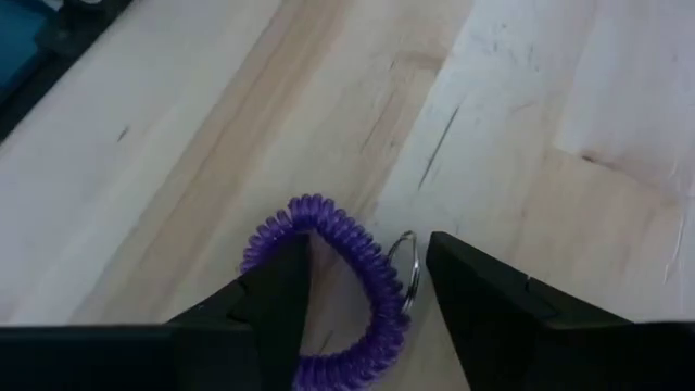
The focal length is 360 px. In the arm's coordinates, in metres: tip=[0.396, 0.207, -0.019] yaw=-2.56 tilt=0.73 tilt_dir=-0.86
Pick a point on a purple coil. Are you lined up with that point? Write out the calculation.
Purple coil: pixel (325, 285)
Where the gripper would land, going straight down: (379, 254)
Error right in the image ~ -0.014 m
Error up in the image ~ -0.011 m
Image right, in the arm's axes = (cos(yaw), sin(yaw)) = (cos(-2.56), sin(-2.56)) = (-0.836, -0.549)
Image up, in the arm's axes = (-sin(yaw), cos(yaw)) = (0.549, -0.836)
Move = error right * image right + error up * image up = -0.014 * (-0.836, -0.549) + (-0.011) * (0.549, -0.836) = (0.006, 0.017) m
New position = tip + move = (0.396, 0.207) + (0.006, 0.017) = (0.402, 0.224) m
Length of the move = sqrt(0.006**2 + 0.017**2) = 0.018 m
Lined up (within 0.02 m)? 0.018 < 0.02, so yes
